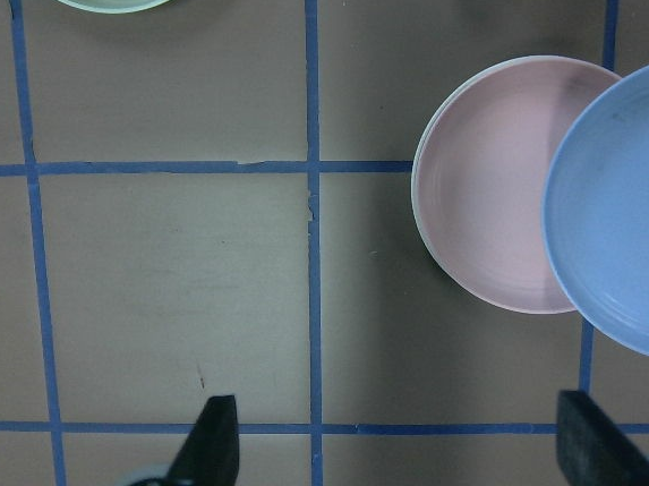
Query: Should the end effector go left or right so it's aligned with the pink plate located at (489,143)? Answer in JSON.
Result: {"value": "right"}
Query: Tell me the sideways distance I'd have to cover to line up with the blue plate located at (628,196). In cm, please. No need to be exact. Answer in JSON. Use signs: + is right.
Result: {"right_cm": 19}
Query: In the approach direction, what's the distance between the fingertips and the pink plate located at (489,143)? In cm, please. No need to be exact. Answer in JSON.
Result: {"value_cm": 28}
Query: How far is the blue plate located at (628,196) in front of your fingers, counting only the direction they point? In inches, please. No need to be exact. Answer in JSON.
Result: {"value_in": 9}
